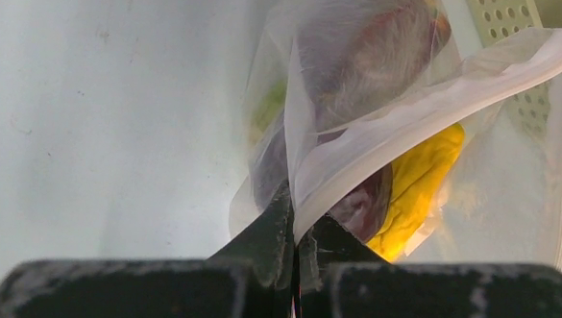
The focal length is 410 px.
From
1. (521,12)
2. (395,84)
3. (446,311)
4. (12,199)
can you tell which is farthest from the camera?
(12,199)

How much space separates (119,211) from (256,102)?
0.460ft

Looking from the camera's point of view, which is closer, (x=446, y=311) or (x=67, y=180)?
(x=446, y=311)

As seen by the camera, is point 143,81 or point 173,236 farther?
point 173,236

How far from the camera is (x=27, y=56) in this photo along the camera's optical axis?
0.303 meters

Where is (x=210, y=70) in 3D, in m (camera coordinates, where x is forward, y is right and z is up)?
(0.324, -0.055, 0.070)

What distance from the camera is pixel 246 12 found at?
0.318m

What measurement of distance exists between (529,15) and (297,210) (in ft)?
0.869

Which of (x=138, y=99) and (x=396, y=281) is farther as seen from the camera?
(x=138, y=99)

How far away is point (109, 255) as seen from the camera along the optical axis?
13.61 inches

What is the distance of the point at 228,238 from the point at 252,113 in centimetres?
10.9

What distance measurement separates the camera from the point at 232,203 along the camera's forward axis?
35.1cm

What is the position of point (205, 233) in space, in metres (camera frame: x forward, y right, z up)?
(0.354, -0.063, -0.062)

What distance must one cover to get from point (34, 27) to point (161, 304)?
1.089 ft

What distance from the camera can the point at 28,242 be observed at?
333 millimetres

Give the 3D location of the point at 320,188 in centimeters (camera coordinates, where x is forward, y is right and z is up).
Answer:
(10.1, 1.0, -0.7)

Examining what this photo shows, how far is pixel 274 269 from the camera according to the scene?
0.075 m

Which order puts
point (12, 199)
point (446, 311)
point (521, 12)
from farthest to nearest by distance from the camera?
1. point (12, 199)
2. point (521, 12)
3. point (446, 311)

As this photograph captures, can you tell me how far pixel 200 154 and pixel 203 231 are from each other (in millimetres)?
66

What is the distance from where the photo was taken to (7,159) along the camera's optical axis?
1.041 ft

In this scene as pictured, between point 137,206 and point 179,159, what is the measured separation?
50mm

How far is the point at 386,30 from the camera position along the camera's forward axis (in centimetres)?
18.3

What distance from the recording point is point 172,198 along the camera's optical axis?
0.343 m
